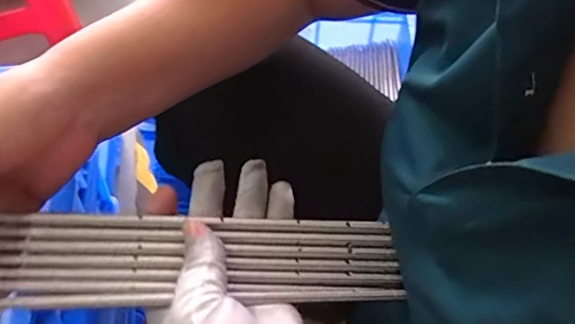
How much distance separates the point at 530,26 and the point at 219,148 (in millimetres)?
393

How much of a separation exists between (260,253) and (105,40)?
15.6 centimetres

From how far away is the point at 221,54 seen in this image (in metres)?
0.353

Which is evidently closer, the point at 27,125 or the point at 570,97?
the point at 570,97

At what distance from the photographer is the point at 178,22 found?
32.6 centimetres

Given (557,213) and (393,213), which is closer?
(557,213)

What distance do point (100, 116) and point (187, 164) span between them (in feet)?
0.759

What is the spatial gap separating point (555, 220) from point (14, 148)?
25.0 centimetres

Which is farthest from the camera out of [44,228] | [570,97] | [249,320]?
[44,228]

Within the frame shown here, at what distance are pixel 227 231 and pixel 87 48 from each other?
0.440 feet

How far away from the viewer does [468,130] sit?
226mm

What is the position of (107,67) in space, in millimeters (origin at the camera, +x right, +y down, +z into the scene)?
(-104, -55, 297)

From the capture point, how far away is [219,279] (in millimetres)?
273

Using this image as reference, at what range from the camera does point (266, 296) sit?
0.974ft

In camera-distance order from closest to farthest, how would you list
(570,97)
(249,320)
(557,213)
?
(557,213) → (570,97) → (249,320)

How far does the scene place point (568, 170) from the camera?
6.28 inches

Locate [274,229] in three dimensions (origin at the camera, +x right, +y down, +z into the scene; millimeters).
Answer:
(-8, 42, 318)

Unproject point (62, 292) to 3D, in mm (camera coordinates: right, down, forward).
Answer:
(-121, 70, 273)

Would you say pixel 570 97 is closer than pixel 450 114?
Yes

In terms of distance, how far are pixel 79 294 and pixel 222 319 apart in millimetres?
83

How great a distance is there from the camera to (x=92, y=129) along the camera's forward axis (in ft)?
0.993

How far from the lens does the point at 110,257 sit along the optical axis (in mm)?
290

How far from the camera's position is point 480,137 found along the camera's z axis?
219 mm
